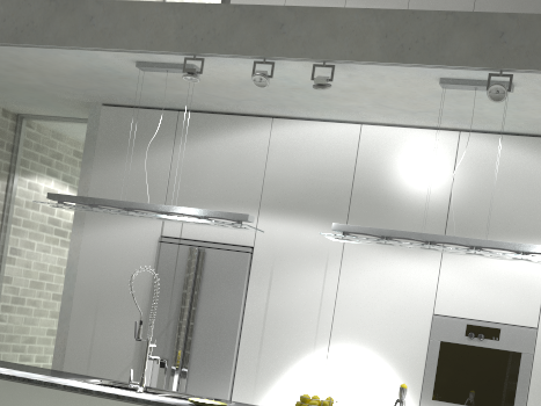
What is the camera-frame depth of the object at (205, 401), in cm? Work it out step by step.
Opposite edges: (189, 400), (227, 404)
Real size across the line of sight: about 21.4 cm
Size in the image = sqrt((227 - 189)^2 + (404 - 400)^2) = 38 px
Focal length: about 1030 px
Distance from the camera = focal length * real size / size in the image = 1030 * 21.4 / 38 = 580.1 cm
